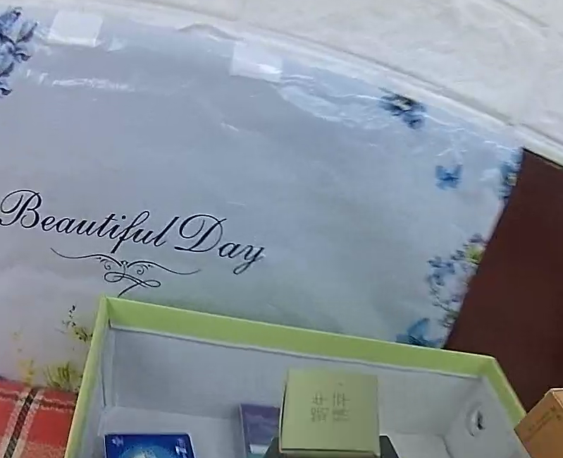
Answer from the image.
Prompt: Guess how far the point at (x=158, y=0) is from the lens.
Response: around 28.7 cm

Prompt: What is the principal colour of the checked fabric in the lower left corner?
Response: Red

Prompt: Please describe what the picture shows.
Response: The picture shows an open box containing several smaller packages, set beside a pale floral mat printed with the words "Beautiful Day".

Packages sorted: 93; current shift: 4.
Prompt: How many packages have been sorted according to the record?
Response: 93 packages

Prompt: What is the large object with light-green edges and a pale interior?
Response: An open box

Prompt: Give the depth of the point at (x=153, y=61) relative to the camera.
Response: around 28.0 cm

